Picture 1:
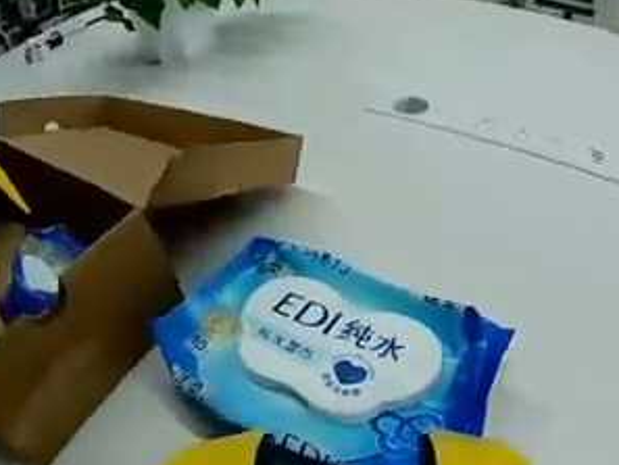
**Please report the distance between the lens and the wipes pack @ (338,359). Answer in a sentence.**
The z-distance from the camera to the wipes pack @ (338,359) is 207 mm.

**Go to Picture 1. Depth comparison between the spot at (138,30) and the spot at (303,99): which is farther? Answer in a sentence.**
In terms of distance to the camera, between the spot at (138,30) and the spot at (303,99) the larger belongs to the spot at (138,30).

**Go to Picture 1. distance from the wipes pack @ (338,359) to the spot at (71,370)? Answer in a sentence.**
The 3D distance between the wipes pack @ (338,359) and the spot at (71,370) comes to 154 mm.

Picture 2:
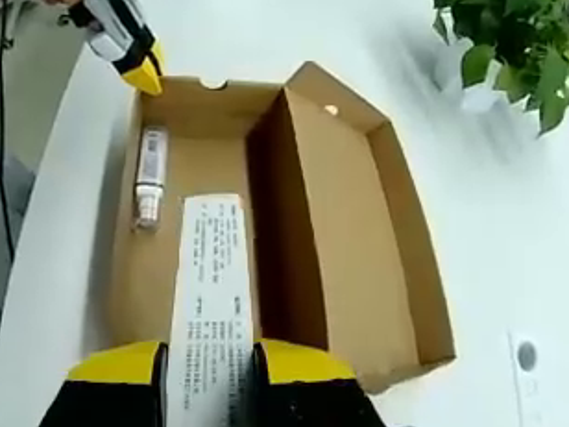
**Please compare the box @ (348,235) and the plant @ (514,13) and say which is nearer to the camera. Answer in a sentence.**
Depth-wise, of the box @ (348,235) and the plant @ (514,13), the nearer is the box.

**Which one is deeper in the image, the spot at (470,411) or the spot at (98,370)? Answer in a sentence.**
Between the spot at (98,370) and the spot at (470,411), the more distant from the lens is the spot at (470,411).

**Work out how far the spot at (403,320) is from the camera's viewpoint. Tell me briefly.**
The spot at (403,320) is at a depth of 373 mm.

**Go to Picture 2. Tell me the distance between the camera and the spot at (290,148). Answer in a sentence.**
The range from the camera to the spot at (290,148) is 370 mm.

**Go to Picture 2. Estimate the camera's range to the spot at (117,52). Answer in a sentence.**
The spot at (117,52) appears at a camera distance of 301 mm.

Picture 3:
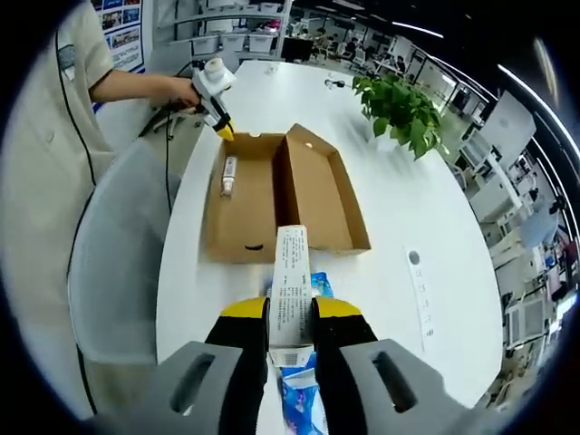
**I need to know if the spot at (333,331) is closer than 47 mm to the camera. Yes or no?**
no

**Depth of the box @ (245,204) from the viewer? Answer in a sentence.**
The z-distance from the camera to the box @ (245,204) is 418 mm.

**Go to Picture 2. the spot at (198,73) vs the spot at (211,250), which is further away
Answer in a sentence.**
Between the spot at (211,250) and the spot at (198,73), the one that lies farther from the camera is the spot at (198,73).

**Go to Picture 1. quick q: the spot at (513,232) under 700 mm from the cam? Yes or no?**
yes

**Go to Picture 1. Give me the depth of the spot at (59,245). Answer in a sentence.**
The picture puts the spot at (59,245) at a depth of 287 mm.

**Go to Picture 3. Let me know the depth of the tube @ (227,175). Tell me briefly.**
The tube @ (227,175) sits 418 mm from the camera.

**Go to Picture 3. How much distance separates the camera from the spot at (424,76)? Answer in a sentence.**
From the lens, the spot at (424,76) is about 3783 mm away.

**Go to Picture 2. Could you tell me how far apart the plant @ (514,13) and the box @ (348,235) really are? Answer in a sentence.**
The vector from the plant @ (514,13) to the box @ (348,235) has a length of 418 mm.

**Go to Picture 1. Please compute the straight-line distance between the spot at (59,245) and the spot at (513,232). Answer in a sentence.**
Measured point to point, the spot at (59,245) and the spot at (513,232) are 341 mm apart.

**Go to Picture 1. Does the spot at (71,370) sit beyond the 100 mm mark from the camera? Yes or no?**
yes

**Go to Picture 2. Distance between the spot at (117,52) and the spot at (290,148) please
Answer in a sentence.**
Taking depth into account, the spot at (117,52) and the spot at (290,148) are 186 mm apart.

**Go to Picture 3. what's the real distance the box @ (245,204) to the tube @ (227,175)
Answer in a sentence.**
Taking depth into account, the box @ (245,204) and the tube @ (227,175) are 80 mm apart.

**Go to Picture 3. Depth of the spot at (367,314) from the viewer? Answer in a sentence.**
The z-distance from the camera to the spot at (367,314) is 328 mm.

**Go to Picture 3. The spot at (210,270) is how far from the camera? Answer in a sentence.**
The distance between the lens and the spot at (210,270) is 330 mm.

